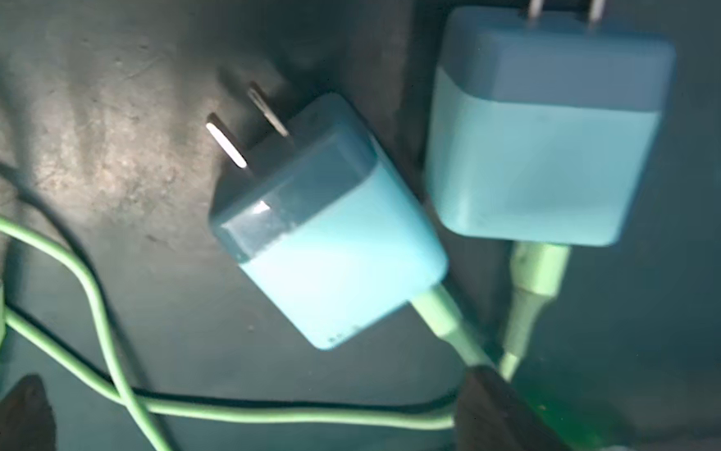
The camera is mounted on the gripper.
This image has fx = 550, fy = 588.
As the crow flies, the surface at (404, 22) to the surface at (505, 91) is 1.3 inches.
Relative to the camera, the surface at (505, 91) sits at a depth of 4.8 inches.
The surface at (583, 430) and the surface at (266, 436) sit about 4.0 inches from each other.
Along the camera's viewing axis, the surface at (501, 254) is 7.0 inches out.
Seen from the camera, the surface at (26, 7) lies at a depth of 4.7 inches.
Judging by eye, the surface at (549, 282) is 6.1 inches from the camera.
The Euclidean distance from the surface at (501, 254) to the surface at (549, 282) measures 1.0 inches.
